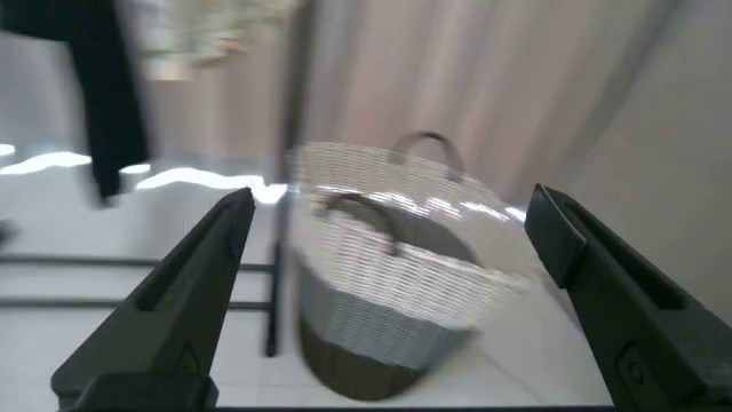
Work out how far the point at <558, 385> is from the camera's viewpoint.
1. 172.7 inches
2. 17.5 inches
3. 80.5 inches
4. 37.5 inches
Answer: 4. 37.5 inches
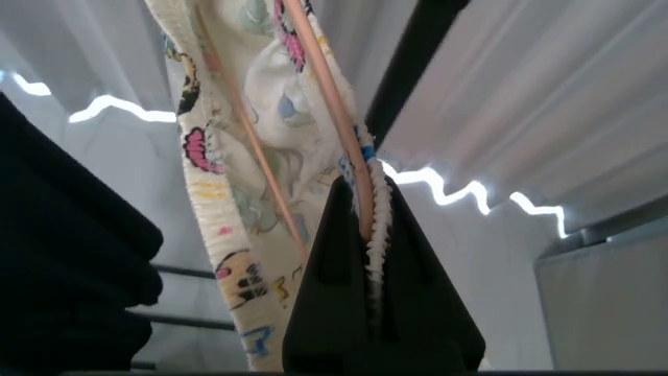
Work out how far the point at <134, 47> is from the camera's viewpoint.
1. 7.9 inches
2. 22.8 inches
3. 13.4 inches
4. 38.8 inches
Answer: 4. 38.8 inches
